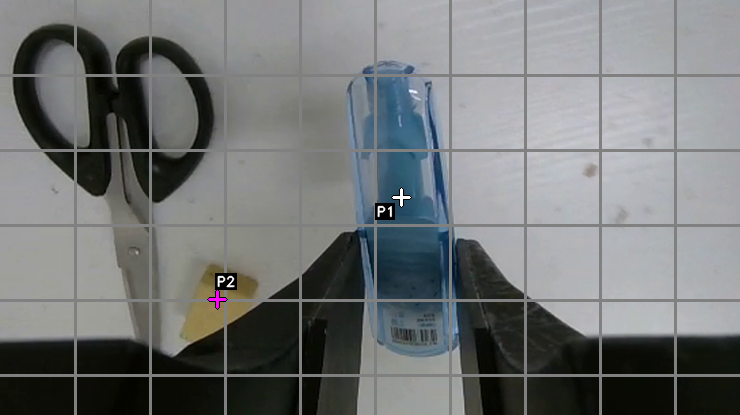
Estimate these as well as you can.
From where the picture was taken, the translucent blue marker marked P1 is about 5.1 in away.
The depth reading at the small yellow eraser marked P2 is 8.5 in.
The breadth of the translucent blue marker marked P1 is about 1.0 in.
